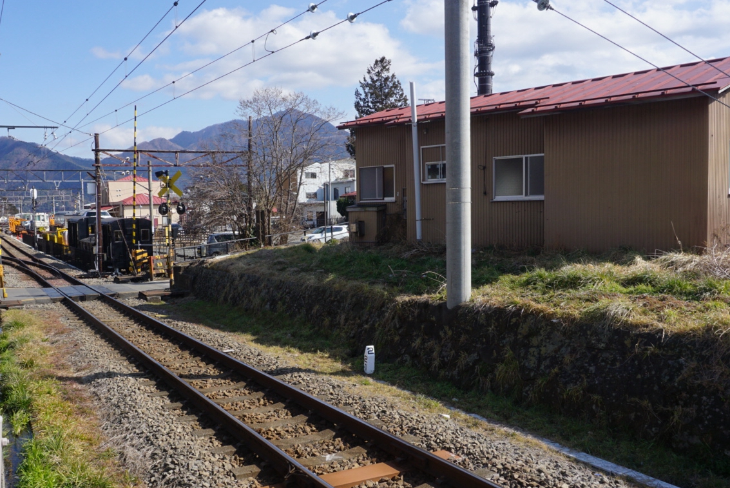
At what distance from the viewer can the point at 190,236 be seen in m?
37.6

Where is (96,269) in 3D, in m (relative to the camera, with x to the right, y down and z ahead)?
(-12.46, 1.16, 28.90)

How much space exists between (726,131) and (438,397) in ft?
24.3

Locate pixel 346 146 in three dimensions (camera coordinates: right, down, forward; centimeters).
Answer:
(-141, -722, 4820)

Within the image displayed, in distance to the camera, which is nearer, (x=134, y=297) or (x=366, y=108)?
(x=134, y=297)

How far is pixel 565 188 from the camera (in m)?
13.0

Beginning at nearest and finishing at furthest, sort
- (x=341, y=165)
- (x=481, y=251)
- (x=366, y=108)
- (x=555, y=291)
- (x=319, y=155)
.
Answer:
(x=555, y=291), (x=481, y=251), (x=319, y=155), (x=366, y=108), (x=341, y=165)

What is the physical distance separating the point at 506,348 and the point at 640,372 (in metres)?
1.97

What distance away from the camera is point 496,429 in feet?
24.5

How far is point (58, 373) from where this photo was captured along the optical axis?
10.1 m

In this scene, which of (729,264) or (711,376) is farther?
(729,264)

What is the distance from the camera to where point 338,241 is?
2025 cm

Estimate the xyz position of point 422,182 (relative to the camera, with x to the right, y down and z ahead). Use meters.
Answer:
(1.39, -1.51, 16.08)

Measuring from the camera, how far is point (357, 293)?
41.0 feet

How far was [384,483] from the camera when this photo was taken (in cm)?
574

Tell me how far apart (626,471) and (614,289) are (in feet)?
11.5

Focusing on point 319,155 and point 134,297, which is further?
point 319,155

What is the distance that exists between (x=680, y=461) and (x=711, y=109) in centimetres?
717

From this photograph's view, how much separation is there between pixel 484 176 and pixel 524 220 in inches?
57.9

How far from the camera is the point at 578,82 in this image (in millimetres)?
15392

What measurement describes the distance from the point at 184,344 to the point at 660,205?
9035 mm

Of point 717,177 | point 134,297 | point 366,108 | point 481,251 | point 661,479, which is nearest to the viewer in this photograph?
point 661,479

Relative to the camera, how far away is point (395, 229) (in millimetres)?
17083
